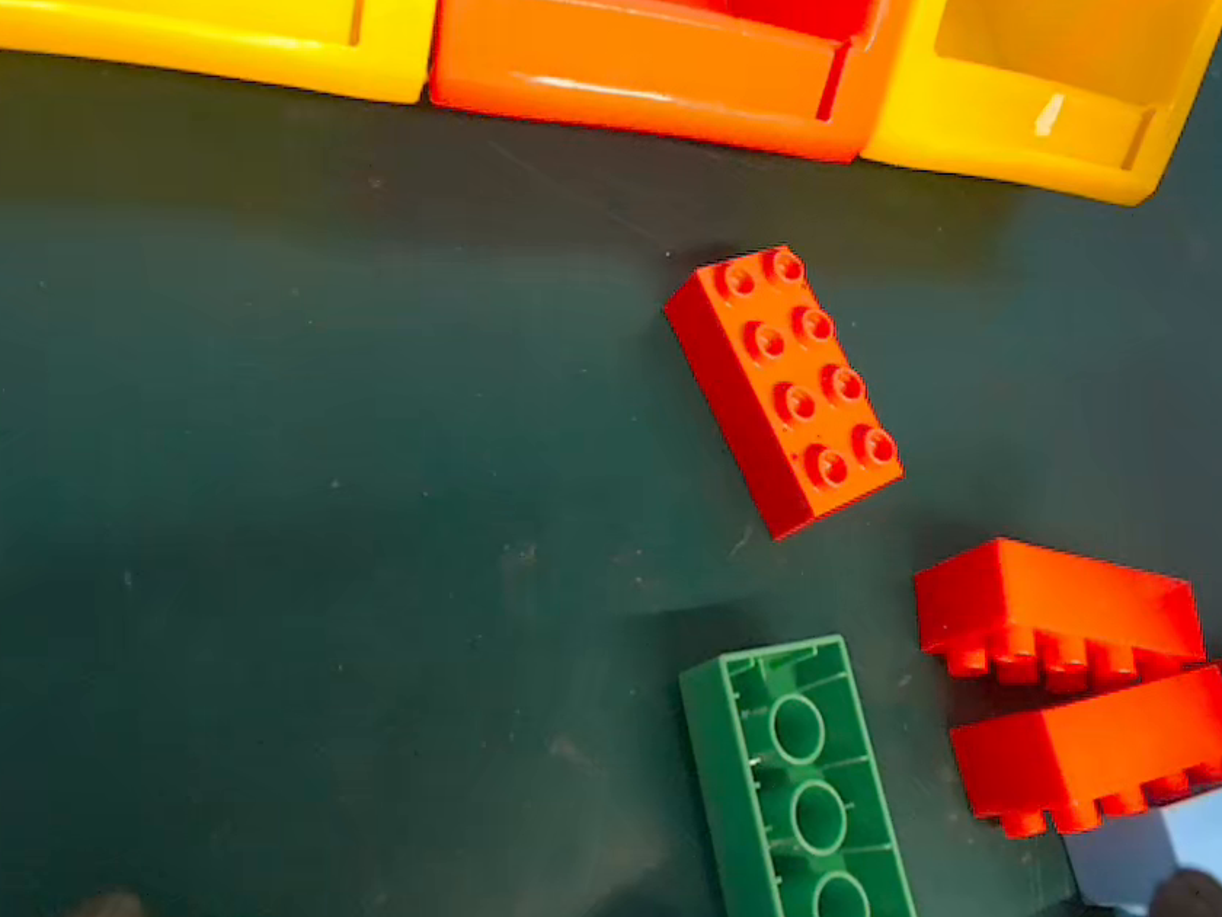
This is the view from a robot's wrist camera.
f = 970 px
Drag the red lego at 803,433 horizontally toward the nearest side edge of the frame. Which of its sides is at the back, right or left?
left

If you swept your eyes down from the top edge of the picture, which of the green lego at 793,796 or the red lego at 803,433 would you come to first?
the red lego

